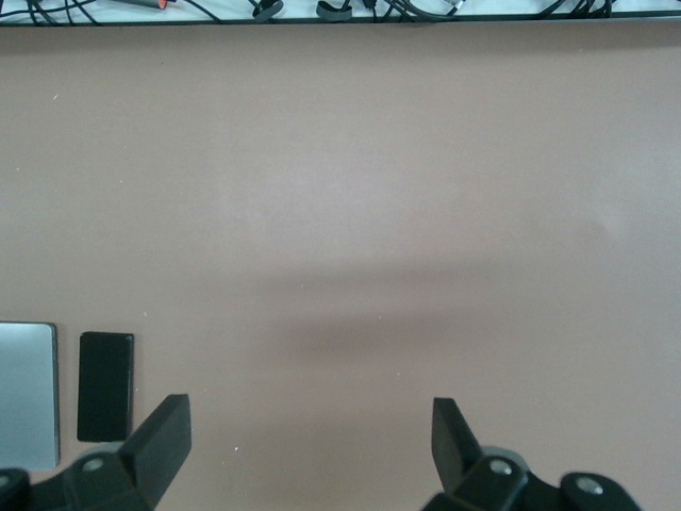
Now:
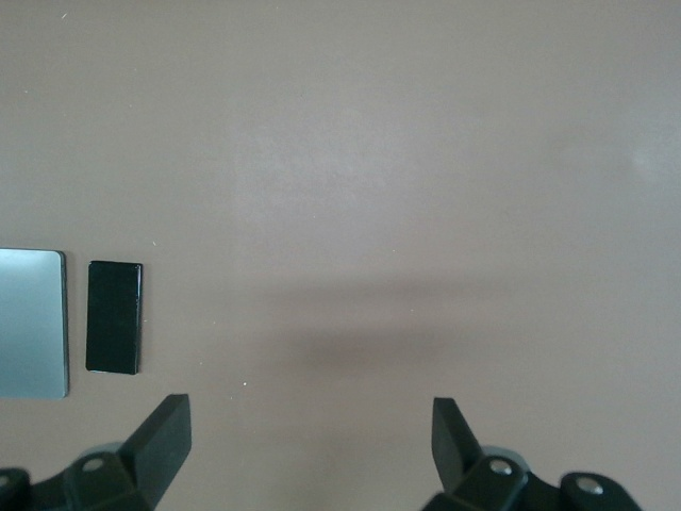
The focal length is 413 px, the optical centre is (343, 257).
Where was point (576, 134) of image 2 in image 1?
[552, 205]
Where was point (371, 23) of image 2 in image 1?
[355, 102]
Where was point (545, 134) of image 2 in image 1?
[523, 205]
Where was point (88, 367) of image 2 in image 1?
[79, 438]
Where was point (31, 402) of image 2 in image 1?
hidden
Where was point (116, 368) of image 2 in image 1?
[107, 438]
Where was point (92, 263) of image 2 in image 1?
[83, 335]
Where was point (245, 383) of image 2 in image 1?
[236, 449]
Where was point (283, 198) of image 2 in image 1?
[272, 269]
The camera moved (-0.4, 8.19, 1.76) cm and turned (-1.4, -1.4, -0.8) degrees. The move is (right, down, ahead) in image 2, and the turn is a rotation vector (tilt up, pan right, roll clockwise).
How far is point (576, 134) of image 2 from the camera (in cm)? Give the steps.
Same point in image 1: (552, 205)
Lens distortion: small
With the camera's turn undone = (552, 205) rotated by (1.4, 1.4, 0.8) degrees = (566, 197)
Parallax in y = 197 - 134 = 63 px
Pixels from centre = 197 - 257 = -60 px
Depth = (focal length · move down - pixels from centre · move ahead) / parallax = (413 · 8.19 - (-60) · 1.76) / 63 = (3382.47 - (-105.6)) / 63 = 3488.07 / 63 = 55.4 cm
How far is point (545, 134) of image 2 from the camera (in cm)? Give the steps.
Same point in image 1: (523, 205)
Lens distortion: small
With the camera's turn undone = (523, 205) rotated by (1.4, 1.4, 0.8) degrees = (537, 197)
Parallax in y = 197 - 134 = 63 px
Pixels from centre = 197 - 257 = -60 px
Depth = (focal length · move down - pixels from centre · move ahead) / parallax = (413 · 8.19 - (-60) · 1.76) / 63 = (3382.47 - (-105.6)) / 63 = 3488.07 / 63 = 55.4 cm
